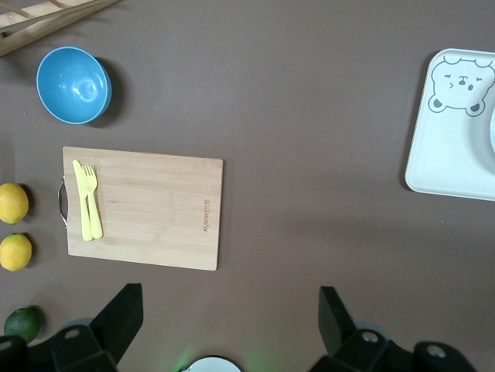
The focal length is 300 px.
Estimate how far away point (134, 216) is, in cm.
62.6
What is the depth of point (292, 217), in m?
0.620
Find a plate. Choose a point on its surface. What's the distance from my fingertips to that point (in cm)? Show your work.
Where the fingertips would meet: at (231, 302), depth ≈ 16.4 cm
Plate: at (451, 162), depth ≈ 57.8 cm
Forward = object depth - fingertip depth = 57.8 - 16.4 = 41.4 cm
Right of the fingertips ≈ 40.2 cm
Down from the fingertips ≈ -11.5 cm
Total distance = sqrt(forward^2 + right^2 + down^2) = sqrt(41.4^2 + 40.2^2 + (-11.5)^2) = 58.8 cm
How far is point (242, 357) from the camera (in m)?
0.692
